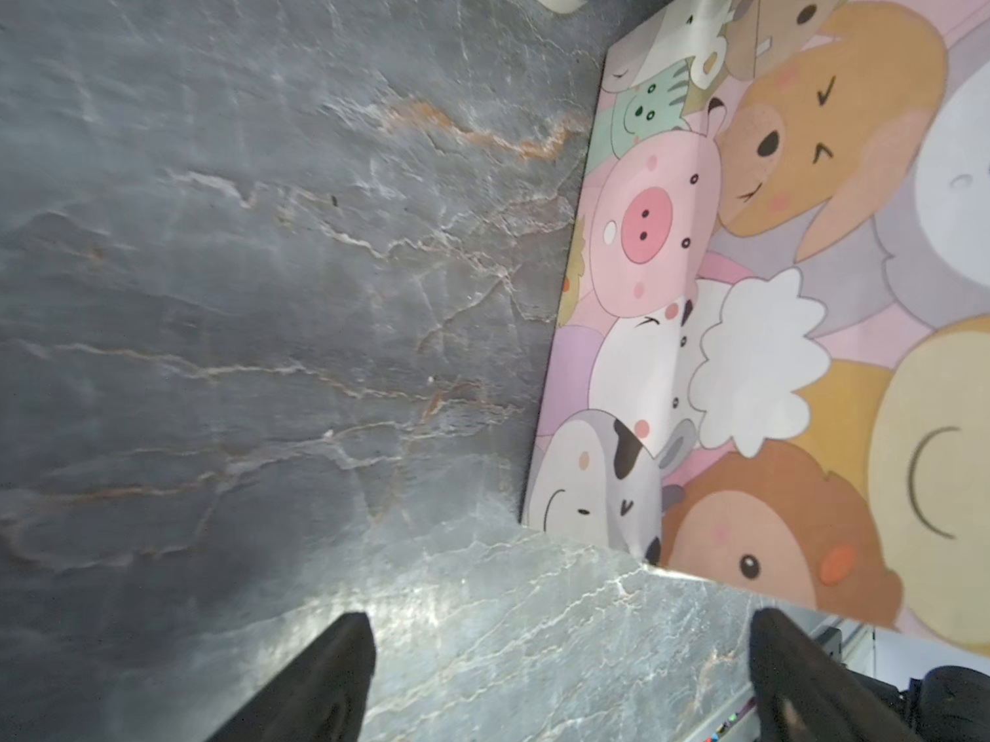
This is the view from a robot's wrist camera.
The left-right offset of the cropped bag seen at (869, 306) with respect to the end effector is 7.2 cm to the right.
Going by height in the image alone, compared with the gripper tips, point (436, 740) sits lower.
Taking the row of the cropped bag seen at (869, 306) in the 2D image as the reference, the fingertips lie below it.
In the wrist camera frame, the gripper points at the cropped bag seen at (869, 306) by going up.
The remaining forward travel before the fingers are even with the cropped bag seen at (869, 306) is 3.5 cm.
